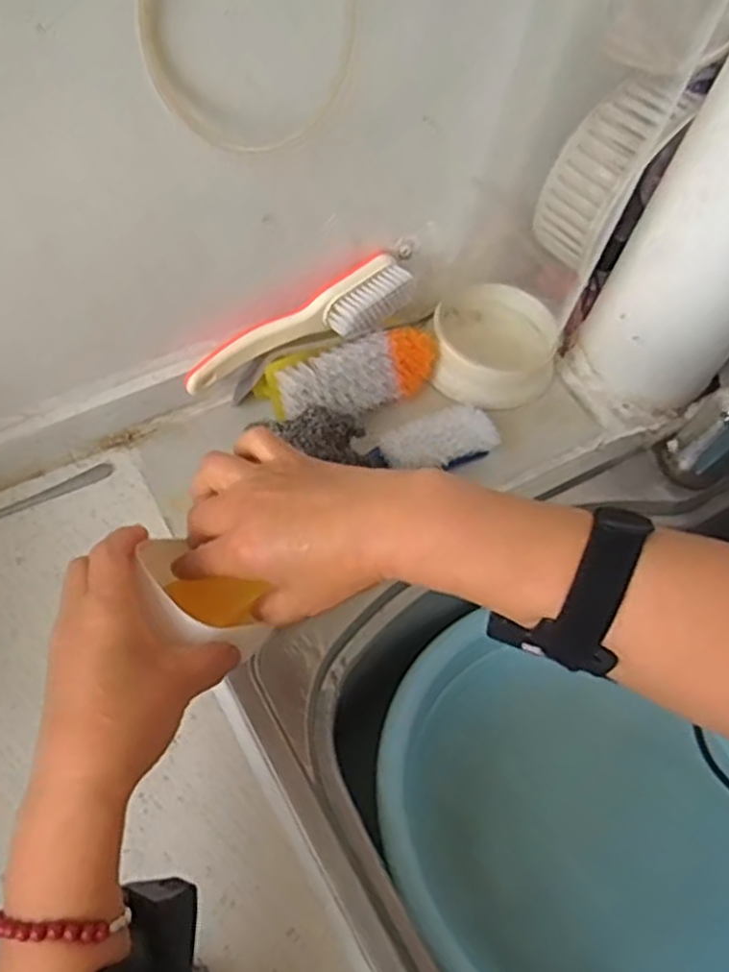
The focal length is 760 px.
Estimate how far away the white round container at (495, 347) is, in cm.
62.9
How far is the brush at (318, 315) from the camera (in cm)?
58.6
